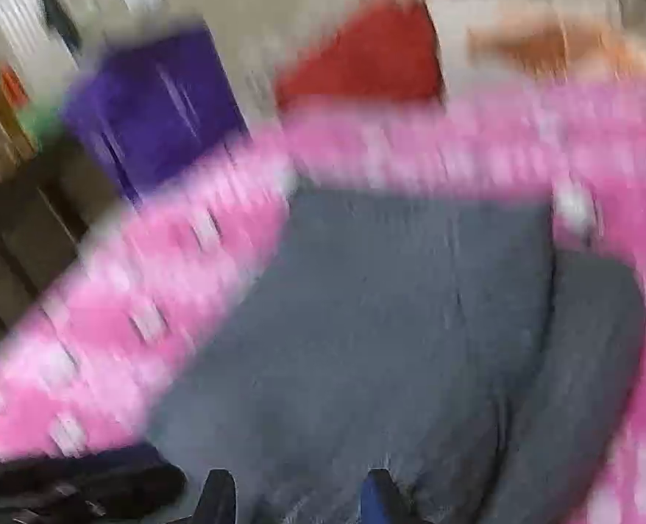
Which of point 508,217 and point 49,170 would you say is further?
point 49,170

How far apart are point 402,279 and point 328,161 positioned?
0.272 metres

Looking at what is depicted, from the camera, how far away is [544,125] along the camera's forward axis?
1.350 ft

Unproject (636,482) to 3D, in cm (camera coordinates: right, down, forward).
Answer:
(15.0, 9.1, 15.7)

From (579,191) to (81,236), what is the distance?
9.040 ft

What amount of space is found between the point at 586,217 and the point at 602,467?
18.8 centimetres

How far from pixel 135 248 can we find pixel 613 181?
0.530m

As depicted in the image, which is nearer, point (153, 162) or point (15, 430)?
point (15, 430)

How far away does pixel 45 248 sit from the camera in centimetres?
233.0

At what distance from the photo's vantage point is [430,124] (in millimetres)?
525

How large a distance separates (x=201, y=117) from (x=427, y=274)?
0.691 metres

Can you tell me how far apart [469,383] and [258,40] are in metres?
1.244

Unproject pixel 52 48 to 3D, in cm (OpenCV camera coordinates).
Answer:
(-127.7, -115.6, 180.4)

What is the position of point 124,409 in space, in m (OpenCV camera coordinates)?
(-0.158, 0.113, 0.322)

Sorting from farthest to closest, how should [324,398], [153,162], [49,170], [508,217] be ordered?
[49,170], [153,162], [508,217], [324,398]

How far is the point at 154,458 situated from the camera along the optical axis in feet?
0.647

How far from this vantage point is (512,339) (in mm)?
178

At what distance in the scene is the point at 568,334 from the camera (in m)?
0.186

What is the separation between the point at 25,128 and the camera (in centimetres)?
169.0

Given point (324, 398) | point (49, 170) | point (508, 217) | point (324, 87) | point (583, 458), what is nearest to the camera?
point (583, 458)

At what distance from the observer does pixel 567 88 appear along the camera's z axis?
0.507 meters

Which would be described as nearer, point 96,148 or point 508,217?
point 508,217

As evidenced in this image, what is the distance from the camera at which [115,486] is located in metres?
0.152
